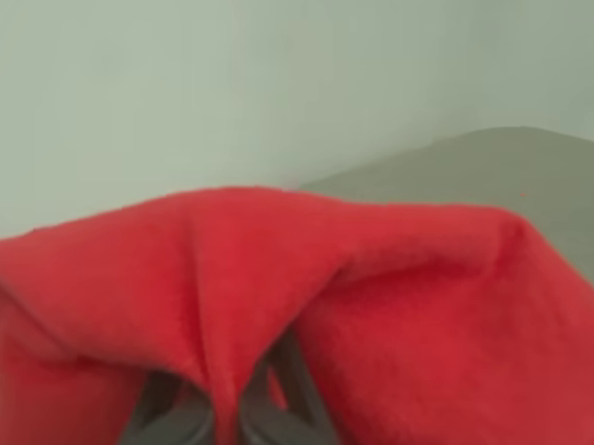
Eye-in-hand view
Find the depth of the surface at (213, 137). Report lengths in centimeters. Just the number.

57.1

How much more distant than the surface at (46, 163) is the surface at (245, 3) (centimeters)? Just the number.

8.2

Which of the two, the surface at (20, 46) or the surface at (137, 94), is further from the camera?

surface at (137, 94)

